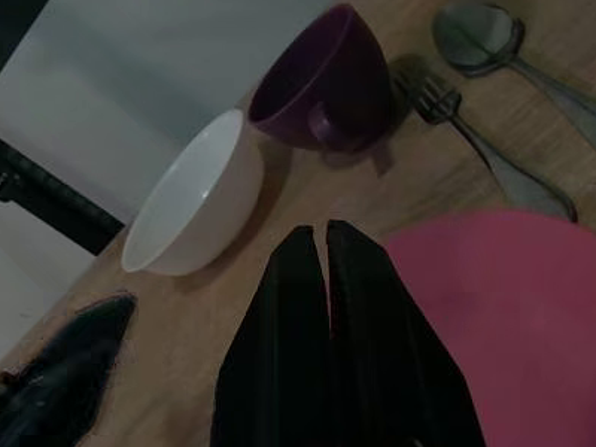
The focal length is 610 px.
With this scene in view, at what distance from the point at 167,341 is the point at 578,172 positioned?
30.3 centimetres

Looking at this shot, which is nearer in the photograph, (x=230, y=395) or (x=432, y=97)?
(x=230, y=395)

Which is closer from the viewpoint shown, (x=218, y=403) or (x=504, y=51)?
(x=218, y=403)

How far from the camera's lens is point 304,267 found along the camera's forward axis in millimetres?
87

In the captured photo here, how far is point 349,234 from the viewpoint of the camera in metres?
0.094

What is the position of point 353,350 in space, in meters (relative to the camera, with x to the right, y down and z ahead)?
(0.006, 0.015, 0.075)

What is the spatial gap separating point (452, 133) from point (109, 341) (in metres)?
0.191

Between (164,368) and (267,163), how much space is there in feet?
0.565

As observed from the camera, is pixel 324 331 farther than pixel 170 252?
No

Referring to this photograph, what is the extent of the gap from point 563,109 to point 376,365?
8.55 inches

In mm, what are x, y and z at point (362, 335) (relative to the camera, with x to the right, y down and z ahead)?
(8, 14, 76)

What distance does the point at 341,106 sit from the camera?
32.1cm

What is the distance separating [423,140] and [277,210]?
12.9 cm

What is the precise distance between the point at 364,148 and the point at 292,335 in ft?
0.974

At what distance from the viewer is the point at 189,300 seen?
0.447 meters

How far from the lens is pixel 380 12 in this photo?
469 millimetres

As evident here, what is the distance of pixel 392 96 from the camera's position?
1.171ft

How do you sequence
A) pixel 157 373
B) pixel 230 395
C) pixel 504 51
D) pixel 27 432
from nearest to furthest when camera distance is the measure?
pixel 230 395, pixel 27 432, pixel 504 51, pixel 157 373

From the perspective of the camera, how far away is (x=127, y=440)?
397 mm

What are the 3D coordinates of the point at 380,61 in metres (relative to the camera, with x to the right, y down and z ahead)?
(0.046, -0.092, 0.339)

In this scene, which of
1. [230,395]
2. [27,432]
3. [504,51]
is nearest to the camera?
[230,395]

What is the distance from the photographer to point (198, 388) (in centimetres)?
36.6

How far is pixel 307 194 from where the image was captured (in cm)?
39.4
